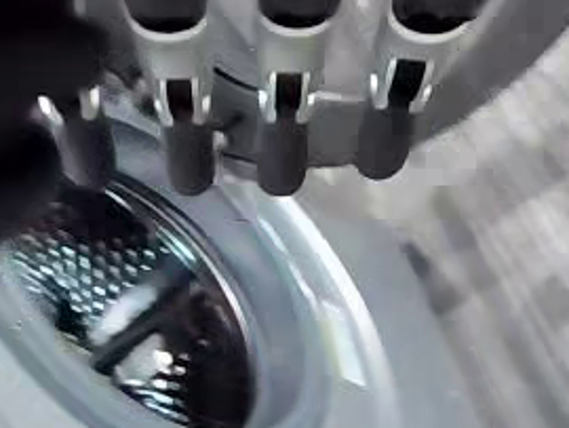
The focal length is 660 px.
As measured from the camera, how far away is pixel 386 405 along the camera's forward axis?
559mm

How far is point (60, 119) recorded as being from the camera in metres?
0.16

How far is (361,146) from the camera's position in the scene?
17.7 cm

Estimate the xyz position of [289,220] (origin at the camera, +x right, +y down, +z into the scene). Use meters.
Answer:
(0.005, 0.008, 0.704)

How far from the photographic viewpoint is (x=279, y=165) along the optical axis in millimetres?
193

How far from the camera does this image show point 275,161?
19.2cm

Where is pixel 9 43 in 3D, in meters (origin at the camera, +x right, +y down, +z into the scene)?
(-0.024, -0.015, 0.061)

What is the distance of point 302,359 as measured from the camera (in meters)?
0.56

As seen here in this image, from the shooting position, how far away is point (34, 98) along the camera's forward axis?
2.63 inches

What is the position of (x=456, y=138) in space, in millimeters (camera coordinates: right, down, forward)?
(213, -91, 854)

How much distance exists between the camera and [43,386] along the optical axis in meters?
0.35

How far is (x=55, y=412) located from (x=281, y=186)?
0.727ft

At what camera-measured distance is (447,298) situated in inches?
29.30
